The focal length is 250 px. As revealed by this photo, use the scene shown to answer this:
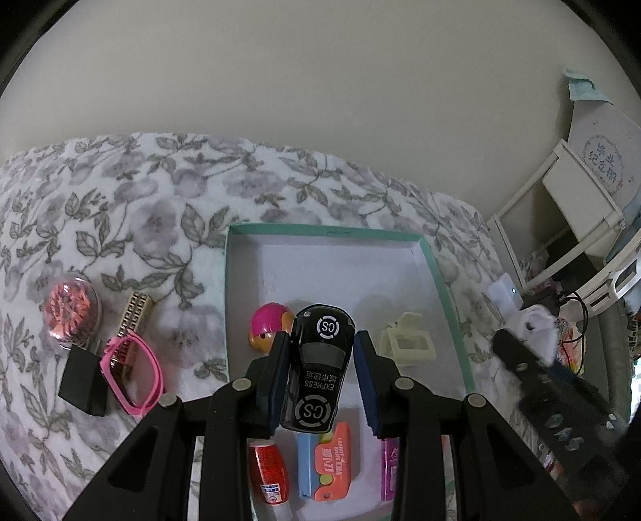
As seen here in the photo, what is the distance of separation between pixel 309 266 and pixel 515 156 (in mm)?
488

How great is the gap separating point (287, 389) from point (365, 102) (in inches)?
15.21

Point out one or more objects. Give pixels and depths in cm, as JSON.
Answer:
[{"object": "teal-rimmed tray", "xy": [437, 277], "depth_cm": 26.5}, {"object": "floral bedspread", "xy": [120, 225], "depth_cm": 20.6}]

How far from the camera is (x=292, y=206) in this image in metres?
0.28

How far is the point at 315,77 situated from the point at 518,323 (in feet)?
1.59

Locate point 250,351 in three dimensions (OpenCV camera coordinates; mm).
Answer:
(-56, 63, 191)

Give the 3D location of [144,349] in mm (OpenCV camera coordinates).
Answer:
(-135, 57, 149)

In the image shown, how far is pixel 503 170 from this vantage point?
38.0 centimetres

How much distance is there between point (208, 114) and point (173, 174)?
0.445ft

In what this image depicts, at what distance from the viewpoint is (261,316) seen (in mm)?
175

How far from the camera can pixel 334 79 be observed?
10.82 inches

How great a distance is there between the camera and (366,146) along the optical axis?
37.1 centimetres

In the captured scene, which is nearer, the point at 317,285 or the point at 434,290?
the point at 317,285

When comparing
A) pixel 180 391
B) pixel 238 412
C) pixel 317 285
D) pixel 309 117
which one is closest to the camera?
pixel 238 412

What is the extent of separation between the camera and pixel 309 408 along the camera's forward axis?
10.3 cm

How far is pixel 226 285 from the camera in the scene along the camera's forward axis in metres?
0.18

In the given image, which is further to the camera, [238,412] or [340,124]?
[340,124]

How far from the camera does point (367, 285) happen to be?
0.845 ft
